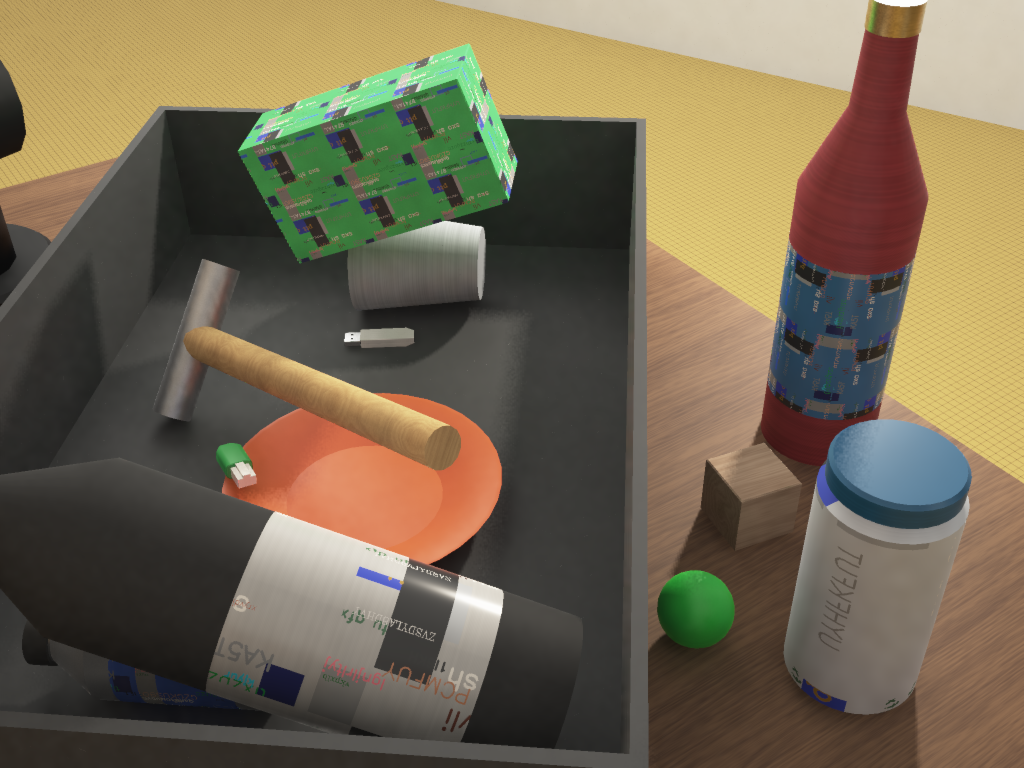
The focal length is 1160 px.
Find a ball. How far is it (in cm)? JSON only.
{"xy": [695, 609], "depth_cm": 62.8}
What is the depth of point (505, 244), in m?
1.002
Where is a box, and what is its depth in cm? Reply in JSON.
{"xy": [382, 155], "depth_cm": 78.9}
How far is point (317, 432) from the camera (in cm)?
78.7
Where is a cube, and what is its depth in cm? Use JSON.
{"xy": [750, 496], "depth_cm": 69.1}
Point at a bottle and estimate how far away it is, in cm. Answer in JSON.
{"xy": [850, 251], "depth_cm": 67.6}
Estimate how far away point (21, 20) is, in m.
3.633
